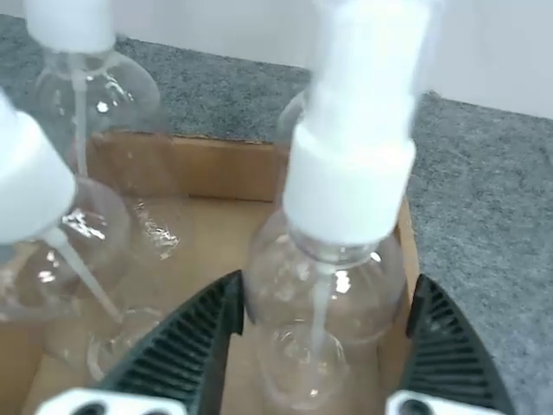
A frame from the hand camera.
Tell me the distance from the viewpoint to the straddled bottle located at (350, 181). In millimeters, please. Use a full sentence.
The straddled bottle located at (350, 181) is at a depth of 67 mm.
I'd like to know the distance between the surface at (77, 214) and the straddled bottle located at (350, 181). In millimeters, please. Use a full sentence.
As the crow flies, the surface at (77, 214) to the straddled bottle located at (350, 181) is 61 mm.
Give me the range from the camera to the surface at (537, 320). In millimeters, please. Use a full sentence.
The scene depth at the surface at (537, 320) is 185 mm.
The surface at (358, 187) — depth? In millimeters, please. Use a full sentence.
By my estimate, the surface at (358, 187) is 68 mm from the camera.
